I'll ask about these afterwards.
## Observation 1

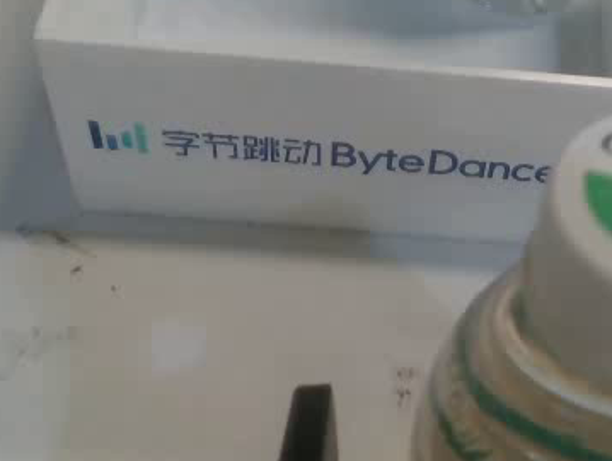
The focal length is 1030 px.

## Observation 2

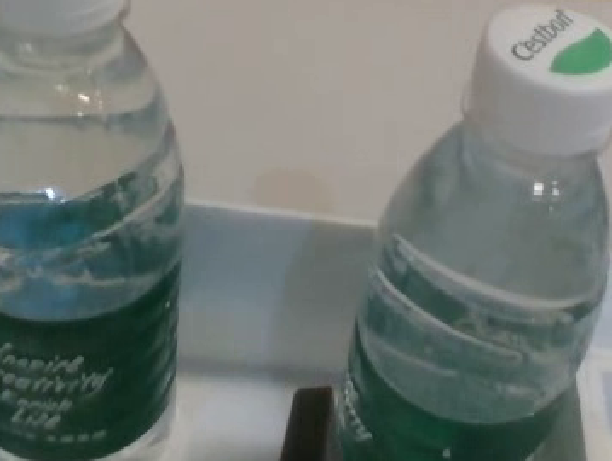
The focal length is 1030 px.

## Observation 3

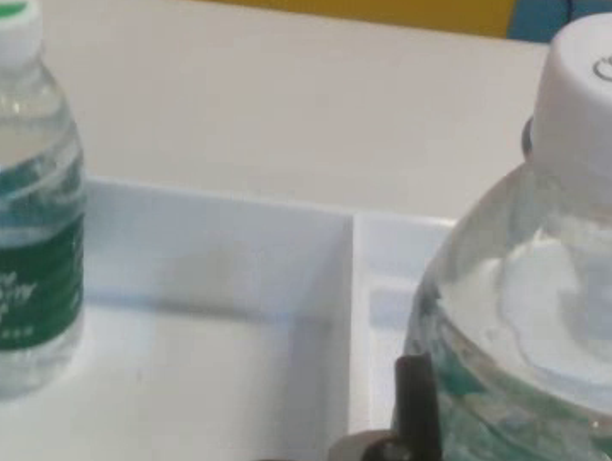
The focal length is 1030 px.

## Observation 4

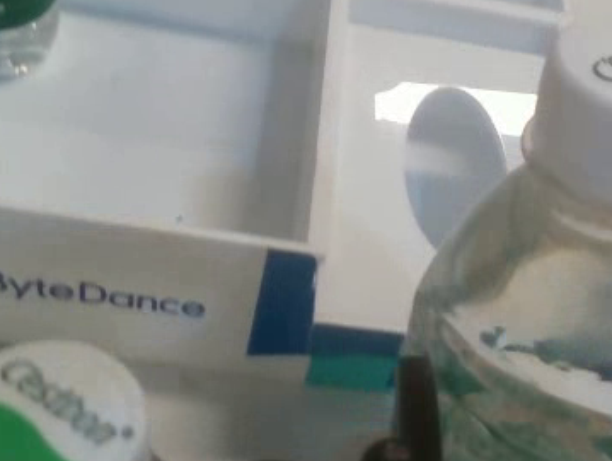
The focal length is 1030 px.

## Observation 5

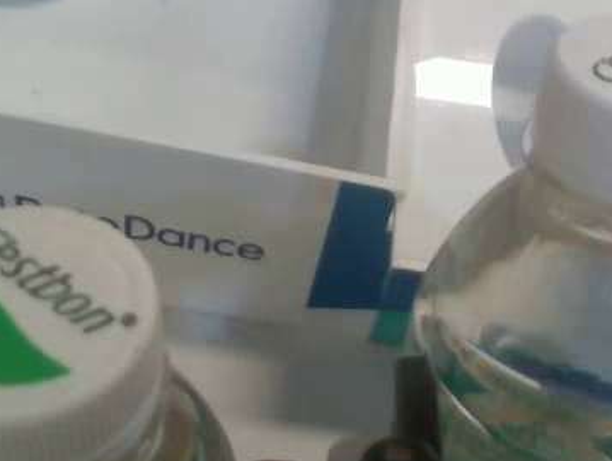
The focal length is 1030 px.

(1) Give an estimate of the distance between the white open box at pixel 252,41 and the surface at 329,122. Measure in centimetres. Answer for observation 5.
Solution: I get 5.1 centimeters.
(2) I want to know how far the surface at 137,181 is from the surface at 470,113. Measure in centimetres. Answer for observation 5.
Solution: About 10.6 centimeters apart.
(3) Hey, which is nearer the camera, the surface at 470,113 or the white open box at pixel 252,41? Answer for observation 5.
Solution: The surface at 470,113 is closer.
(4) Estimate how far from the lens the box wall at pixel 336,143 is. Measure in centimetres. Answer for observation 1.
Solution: That's 32.5 centimeters.
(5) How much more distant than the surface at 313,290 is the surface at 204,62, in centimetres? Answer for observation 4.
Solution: That's about 15.6 centimeters.
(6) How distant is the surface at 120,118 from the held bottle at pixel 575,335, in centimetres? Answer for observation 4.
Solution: That's roughly 33.2 centimeters.
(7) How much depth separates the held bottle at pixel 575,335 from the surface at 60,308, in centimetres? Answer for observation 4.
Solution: Looks like 20.0 centimeters.
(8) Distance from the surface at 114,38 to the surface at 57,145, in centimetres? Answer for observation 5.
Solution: That's roughly 13.8 centimeters.
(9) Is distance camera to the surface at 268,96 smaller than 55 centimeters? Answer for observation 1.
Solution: yes
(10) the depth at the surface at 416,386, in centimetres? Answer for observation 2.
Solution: The depth is 25.1 centimeters.
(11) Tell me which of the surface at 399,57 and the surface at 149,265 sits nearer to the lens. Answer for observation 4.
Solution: The surface at 149,265 is the nearer one.
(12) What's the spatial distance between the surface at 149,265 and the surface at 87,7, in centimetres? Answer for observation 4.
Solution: Roughly 20.8 centimeters in a straight line.
